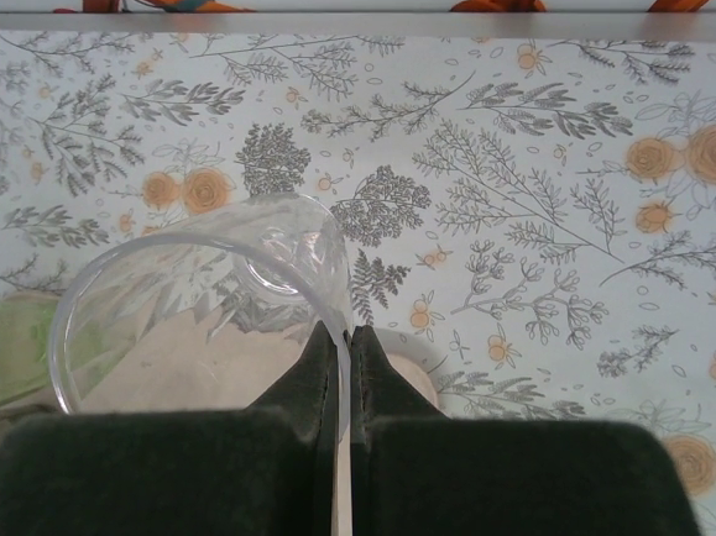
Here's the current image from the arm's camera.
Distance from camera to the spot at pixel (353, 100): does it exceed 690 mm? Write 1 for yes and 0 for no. 0
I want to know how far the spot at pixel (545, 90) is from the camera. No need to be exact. Approximately 333 mm.
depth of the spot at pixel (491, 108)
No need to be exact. Approximately 340 mm.
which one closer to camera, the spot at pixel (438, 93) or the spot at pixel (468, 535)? The spot at pixel (468, 535).
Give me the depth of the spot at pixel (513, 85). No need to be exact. Approximately 337 mm.
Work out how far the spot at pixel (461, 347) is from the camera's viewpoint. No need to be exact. Approximately 343 mm.
